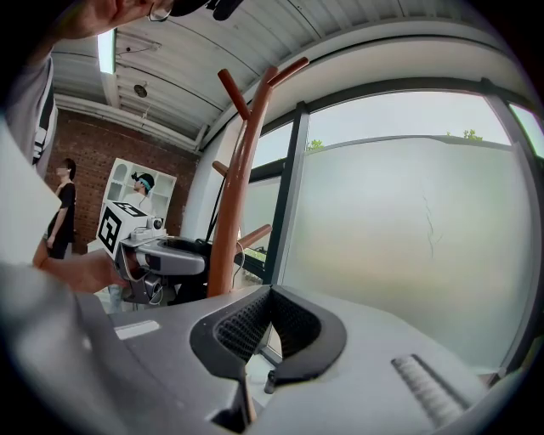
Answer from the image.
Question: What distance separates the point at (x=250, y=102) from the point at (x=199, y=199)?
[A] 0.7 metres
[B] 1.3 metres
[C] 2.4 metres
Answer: [B] 1.3 metres

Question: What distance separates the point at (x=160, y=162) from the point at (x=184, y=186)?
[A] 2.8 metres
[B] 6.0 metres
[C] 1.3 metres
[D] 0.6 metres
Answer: [D] 0.6 metres

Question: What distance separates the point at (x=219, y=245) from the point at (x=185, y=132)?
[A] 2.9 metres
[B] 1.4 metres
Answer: [A] 2.9 metres

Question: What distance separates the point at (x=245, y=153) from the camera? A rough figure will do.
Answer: 0.2 metres

